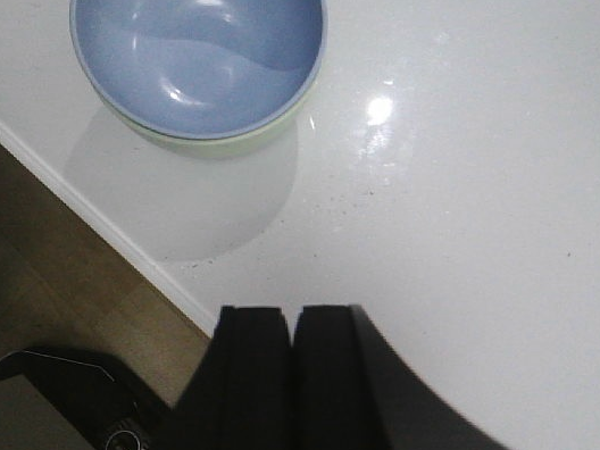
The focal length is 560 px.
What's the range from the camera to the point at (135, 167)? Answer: Its depth is about 13.6 inches.
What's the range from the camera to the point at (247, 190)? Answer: Its depth is about 13.6 inches.
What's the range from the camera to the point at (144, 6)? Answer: Its depth is about 13.1 inches.
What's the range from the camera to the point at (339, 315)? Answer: Its depth is about 4.2 inches.
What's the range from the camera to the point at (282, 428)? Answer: Its depth is about 3.1 inches.
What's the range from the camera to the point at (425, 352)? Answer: Its depth is about 12.5 inches.
